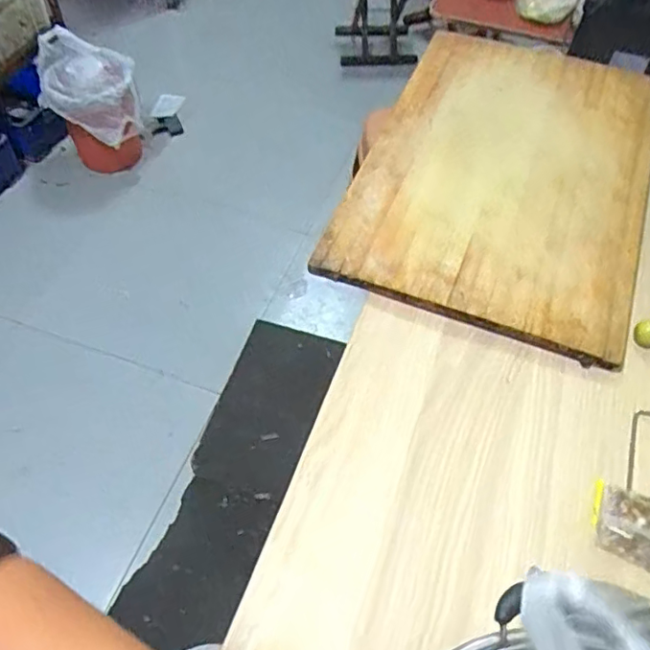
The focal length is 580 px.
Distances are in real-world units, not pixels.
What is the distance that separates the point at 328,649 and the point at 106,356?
1140 mm

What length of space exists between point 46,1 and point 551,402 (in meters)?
1.880

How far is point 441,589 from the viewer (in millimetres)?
502

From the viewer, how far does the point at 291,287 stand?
5.346ft

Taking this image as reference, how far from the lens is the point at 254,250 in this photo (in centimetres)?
168.2

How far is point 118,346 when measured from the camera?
1579mm

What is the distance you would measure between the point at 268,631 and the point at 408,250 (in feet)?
1.458

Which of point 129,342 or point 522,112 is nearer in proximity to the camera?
point 522,112

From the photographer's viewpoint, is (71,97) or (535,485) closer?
(535,485)

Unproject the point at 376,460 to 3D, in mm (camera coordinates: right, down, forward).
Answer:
(51, 136, 577)

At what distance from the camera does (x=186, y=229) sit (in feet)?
5.584

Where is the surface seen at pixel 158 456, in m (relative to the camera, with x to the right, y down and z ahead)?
(-0.391, 0.310, 1.340)

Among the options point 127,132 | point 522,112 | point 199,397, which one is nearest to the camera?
point 522,112

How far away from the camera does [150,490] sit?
130.1cm

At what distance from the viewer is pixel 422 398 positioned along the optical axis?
2.046 feet

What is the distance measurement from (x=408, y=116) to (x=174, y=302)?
3.168 ft

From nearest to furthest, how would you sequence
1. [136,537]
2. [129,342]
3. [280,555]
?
[280,555]
[136,537]
[129,342]

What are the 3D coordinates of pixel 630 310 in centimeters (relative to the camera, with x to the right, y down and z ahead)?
(34.9, -1.6, 67.4)

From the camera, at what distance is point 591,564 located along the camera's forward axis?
51.4 centimetres

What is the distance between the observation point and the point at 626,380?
0.639 meters

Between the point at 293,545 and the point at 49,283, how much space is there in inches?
58.43

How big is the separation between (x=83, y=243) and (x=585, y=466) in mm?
1581
